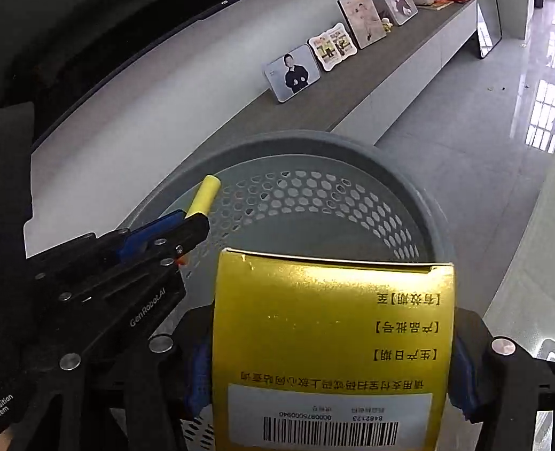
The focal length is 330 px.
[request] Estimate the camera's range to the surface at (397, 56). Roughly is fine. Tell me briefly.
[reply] Roughly 922 millimetres.
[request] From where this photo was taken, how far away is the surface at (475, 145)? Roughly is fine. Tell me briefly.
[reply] Close to 1094 millimetres.
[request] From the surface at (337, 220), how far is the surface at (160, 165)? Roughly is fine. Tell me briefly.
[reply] Somewhere around 683 millimetres.
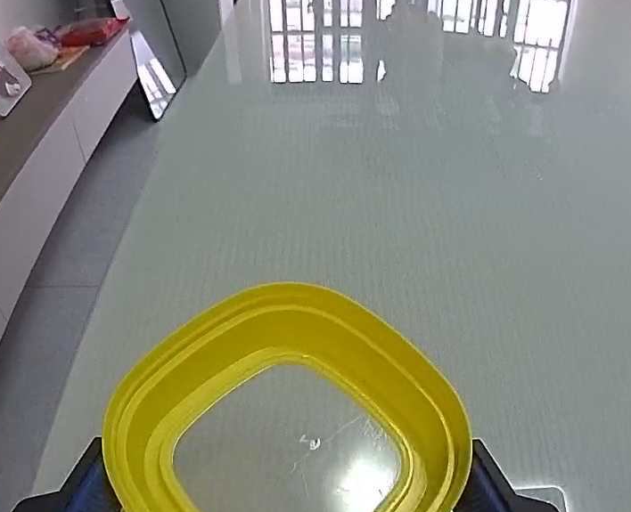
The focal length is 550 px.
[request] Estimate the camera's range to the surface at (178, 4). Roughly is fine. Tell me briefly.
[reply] Roughly 2019 millimetres.
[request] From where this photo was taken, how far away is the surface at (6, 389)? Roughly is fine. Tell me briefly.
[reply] Close to 1015 millimetres.
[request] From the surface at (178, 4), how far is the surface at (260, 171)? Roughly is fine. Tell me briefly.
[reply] Somewhere around 2061 millimetres.
